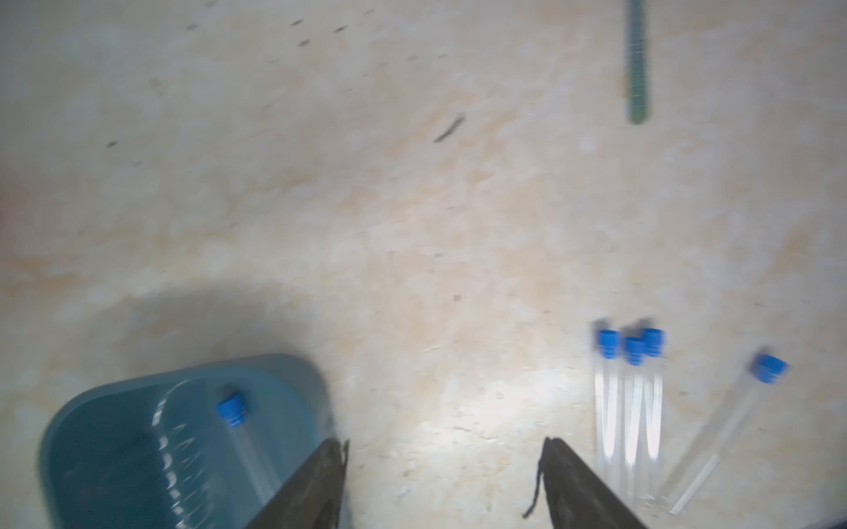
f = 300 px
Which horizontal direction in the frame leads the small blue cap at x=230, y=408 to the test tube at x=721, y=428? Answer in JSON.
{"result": "right"}

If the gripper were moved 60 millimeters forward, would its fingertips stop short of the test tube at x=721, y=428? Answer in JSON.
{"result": true}

